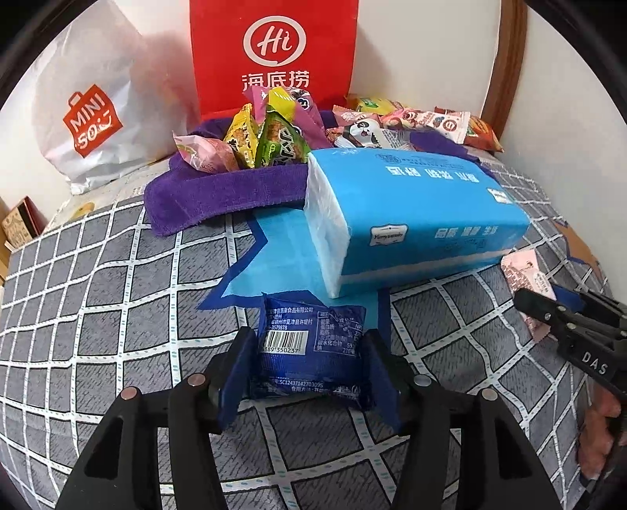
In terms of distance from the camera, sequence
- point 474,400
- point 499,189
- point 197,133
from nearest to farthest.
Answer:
point 474,400, point 499,189, point 197,133

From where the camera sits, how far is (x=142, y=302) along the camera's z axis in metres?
0.131

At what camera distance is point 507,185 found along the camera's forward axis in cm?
27.1

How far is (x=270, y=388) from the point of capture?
0.319ft

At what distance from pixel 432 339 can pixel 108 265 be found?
9.40 inches

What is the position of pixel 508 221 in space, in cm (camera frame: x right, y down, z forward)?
(13.0, -3.3, 11.5)

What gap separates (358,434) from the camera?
91mm

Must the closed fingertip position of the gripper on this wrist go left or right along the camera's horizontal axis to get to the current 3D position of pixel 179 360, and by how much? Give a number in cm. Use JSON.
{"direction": "left", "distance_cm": 6.9}

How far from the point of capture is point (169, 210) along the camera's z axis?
0.519ft

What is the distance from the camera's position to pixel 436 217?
0.106m

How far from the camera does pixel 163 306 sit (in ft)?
0.425

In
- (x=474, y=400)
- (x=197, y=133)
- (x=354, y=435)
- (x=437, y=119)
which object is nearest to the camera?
(x=474, y=400)

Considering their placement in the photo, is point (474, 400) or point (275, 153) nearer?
point (474, 400)

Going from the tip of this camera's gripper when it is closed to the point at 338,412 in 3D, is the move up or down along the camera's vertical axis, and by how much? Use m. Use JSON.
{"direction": "down", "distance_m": 0.030}

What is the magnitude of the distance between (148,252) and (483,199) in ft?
0.800

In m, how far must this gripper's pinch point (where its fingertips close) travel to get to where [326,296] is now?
0.025

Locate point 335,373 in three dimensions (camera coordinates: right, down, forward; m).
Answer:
(0.011, 0.043, 0.095)

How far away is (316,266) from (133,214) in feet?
0.597

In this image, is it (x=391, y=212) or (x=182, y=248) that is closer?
(x=391, y=212)

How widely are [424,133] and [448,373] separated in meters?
0.344

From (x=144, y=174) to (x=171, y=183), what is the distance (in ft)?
0.535

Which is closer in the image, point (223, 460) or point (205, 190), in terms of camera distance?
point (223, 460)

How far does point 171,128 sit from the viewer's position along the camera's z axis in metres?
0.261

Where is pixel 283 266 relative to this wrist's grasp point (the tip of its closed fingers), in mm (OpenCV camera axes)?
(-16, -38, 22)

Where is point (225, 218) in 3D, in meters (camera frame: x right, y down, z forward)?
(-0.066, -0.042, 0.179)

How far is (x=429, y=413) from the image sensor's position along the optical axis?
5.6cm

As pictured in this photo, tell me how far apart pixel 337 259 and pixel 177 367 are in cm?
10.1
